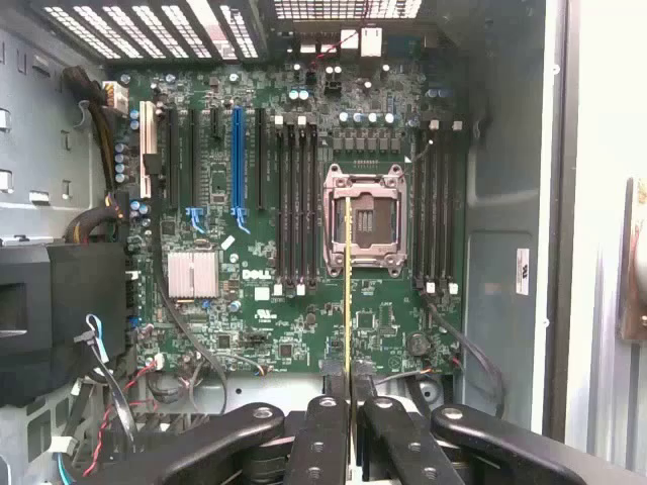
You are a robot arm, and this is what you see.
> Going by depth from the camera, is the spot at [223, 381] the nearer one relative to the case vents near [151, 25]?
no
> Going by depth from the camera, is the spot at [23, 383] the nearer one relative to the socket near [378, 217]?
yes
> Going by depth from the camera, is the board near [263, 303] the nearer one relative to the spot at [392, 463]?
no
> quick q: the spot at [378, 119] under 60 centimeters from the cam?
yes
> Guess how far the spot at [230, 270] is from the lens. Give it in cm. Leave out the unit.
36.7
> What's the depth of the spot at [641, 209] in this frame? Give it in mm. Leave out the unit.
257
